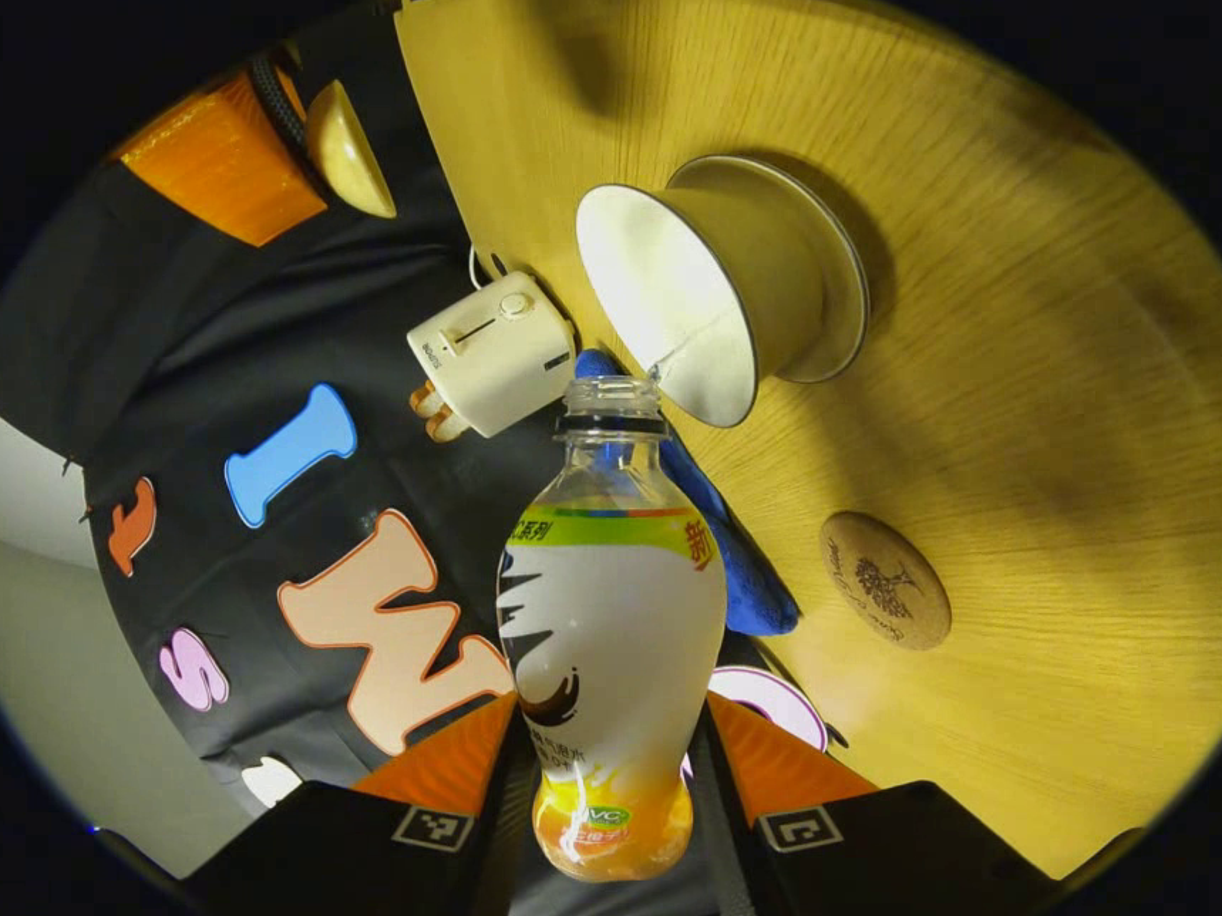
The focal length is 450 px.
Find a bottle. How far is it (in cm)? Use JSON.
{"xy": [613, 571], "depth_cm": 9.3}
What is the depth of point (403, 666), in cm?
60.5
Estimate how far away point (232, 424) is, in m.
0.671
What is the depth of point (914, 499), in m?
0.144
